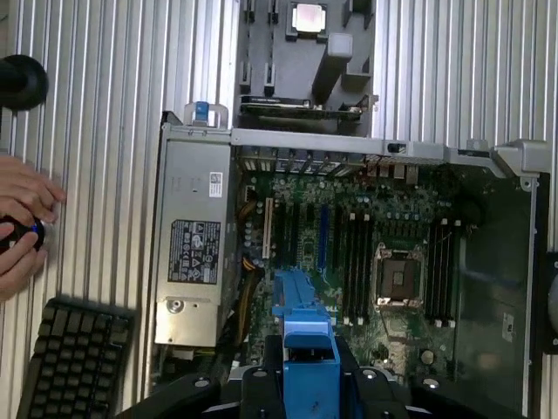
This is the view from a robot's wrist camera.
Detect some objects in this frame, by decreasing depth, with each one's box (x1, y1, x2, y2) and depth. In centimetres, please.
green motherboard: [239, 165, 466, 383]; 50.4 cm
black cylindrical object: [0, 55, 48, 112]; 50.0 cm
black keyboard: [17, 299, 133, 419]; 46.9 cm
gray computer chassis: [152, 121, 550, 411]; 35.1 cm

